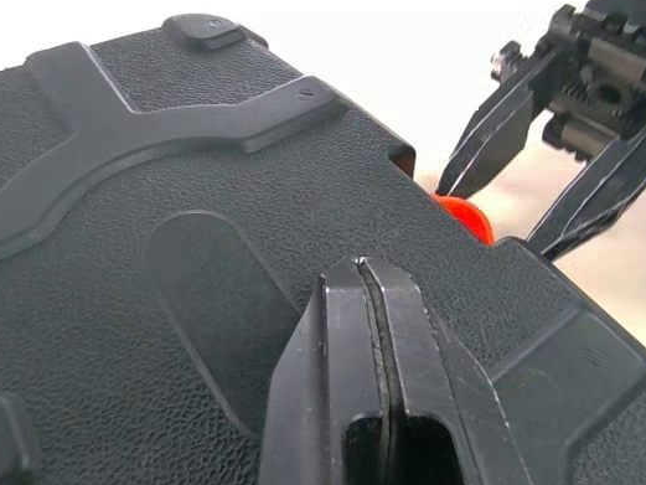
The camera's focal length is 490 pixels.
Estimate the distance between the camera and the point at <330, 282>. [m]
0.082 m.
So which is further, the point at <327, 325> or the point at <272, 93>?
The point at <272, 93>.
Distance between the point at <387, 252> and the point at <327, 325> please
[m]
0.058 m.
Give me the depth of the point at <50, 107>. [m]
0.159 m.
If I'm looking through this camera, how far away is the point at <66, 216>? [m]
0.129 m.
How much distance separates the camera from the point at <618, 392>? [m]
0.106 m.
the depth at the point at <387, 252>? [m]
0.125 m.
